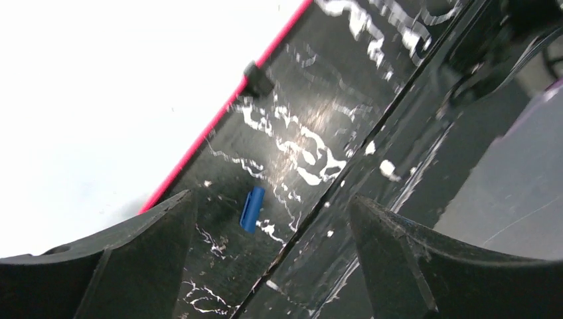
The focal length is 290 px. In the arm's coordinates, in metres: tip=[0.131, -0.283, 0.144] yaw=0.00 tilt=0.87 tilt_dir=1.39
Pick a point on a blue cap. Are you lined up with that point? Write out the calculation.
Blue cap: pixel (251, 209)
Where the gripper would land if lowered vertically: (246, 177)
Offset right in the picture ≈ 0.004 m
Offset up in the picture ≈ -0.029 m
Picture right, in the arm's axes = (cos(yaw), sin(yaw)) = (cos(0.00), sin(0.00)) = (1.000, 0.000)
Picture up, in the arm's axes = (-sin(yaw), cos(yaw)) = (0.000, 1.000)
Move = offset right × picture right + offset up × picture up = 0.004 × (1.000, 0.000) + (-0.029) × (0.000, 1.000) = (0.004, -0.029) m
Target = tip + move = (0.131, -0.283) + (0.004, -0.029) = (0.135, -0.312) m
Length of the move = √(0.004² + (-0.029)²) = 0.029 m
Lined up (within 0.02 m)? 0.029 ≥ 0.02, so no
